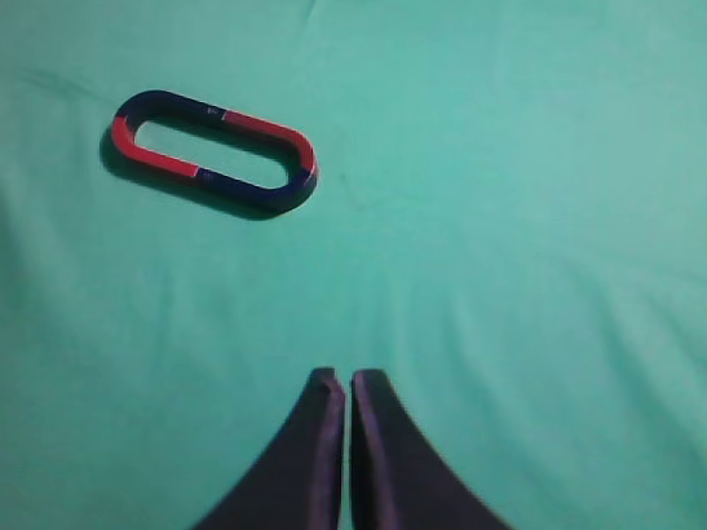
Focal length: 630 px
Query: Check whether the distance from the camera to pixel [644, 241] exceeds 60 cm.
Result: nope
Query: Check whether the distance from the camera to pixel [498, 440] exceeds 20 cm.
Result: yep
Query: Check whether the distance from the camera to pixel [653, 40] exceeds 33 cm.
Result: yep
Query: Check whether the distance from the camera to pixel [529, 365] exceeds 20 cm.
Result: yep
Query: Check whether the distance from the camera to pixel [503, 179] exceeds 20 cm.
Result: yep
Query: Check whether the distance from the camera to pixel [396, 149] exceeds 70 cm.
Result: nope
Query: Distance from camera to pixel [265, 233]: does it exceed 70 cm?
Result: nope
